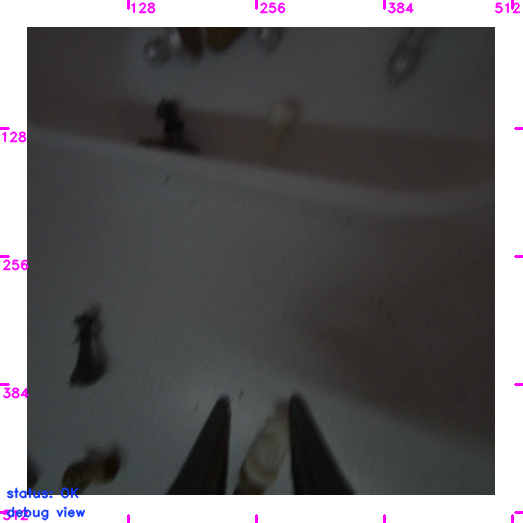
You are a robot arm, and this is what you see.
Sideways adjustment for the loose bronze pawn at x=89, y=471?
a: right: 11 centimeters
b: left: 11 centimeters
b
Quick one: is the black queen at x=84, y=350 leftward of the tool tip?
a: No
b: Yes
b
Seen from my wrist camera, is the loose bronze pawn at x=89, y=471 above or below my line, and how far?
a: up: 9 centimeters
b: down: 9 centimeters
b
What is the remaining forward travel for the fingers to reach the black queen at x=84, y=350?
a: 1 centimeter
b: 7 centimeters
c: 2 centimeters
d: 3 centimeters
b
